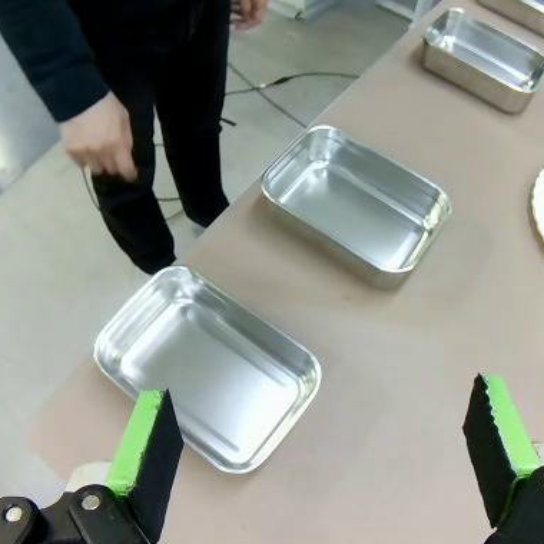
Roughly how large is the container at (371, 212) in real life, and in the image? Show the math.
Physical size ≈ 18.9 cm
Edges: (281, 156), (426, 248)
Size in the image = sqrt((426 - 281)^2 + (248 - 156)^2) = 172 px
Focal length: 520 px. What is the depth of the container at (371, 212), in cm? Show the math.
Depth = focal length * physical size / size in the image = 520 * 18.9 / 172 = 57.1 cm
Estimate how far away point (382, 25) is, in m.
2.170
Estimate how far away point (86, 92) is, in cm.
57.1
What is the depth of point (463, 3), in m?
0.827
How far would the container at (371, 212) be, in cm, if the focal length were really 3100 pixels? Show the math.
Depth = focal length * physical size / size in the image = 3100 * 18.9 / 172 = 340.6 cm
